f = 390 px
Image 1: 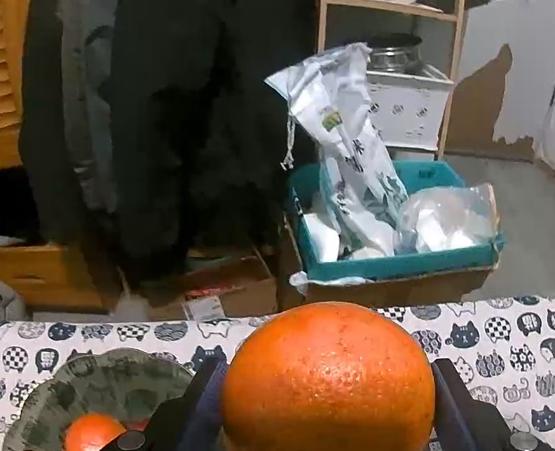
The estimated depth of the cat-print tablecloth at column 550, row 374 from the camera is 37 cm.
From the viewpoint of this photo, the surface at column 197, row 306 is 75 cm away.
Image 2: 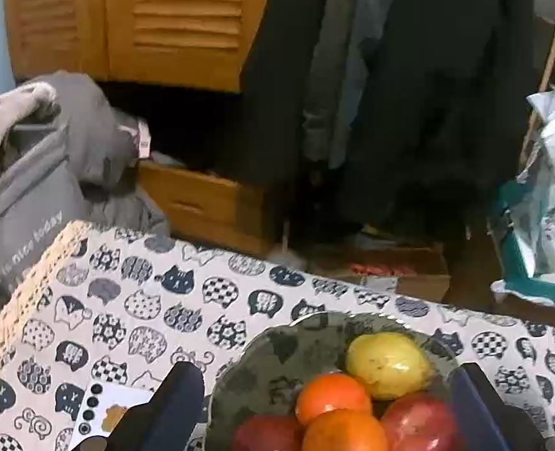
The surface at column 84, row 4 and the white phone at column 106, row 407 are 77 cm apart.
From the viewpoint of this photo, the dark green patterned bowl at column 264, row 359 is 37 cm away.
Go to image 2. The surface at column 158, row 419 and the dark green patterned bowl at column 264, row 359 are 31 cm apart.
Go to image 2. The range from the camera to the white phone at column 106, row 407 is 32 cm.
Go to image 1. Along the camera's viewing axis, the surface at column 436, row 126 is 78 cm out.
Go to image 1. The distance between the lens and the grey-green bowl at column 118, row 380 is 38 cm.
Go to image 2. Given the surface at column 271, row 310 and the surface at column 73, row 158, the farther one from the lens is the surface at column 73, row 158.
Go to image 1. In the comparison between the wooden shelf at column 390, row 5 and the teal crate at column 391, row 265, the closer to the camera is the teal crate.
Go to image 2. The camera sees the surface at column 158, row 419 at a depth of 8 cm.
